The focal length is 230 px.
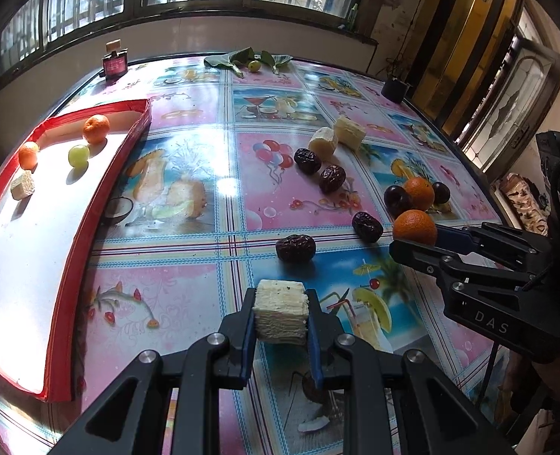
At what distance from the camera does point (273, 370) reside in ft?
0.370

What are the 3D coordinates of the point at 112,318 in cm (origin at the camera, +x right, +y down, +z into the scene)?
(-10.5, 5.6, 10.9)

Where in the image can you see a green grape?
(77, 155)

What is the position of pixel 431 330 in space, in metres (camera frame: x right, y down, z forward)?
(0.120, 0.081, 0.141)

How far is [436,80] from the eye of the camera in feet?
3.023

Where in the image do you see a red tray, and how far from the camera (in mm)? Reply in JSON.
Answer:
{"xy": [107, 177], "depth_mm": 139}

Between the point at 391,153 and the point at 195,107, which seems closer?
the point at 195,107

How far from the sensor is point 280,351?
0.397 feet

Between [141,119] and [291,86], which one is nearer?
[141,119]

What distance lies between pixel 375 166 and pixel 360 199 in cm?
7.1

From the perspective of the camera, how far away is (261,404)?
3.87 inches

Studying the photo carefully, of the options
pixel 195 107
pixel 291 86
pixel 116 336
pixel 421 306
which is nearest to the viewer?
pixel 116 336

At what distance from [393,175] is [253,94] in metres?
0.231

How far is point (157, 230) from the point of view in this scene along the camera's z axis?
0.151 meters

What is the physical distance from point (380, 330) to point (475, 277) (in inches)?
2.96

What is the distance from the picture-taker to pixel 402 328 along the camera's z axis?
0.141 meters

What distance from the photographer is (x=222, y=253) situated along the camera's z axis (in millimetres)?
152

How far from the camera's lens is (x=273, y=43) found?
940 millimetres

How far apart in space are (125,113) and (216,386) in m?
0.296
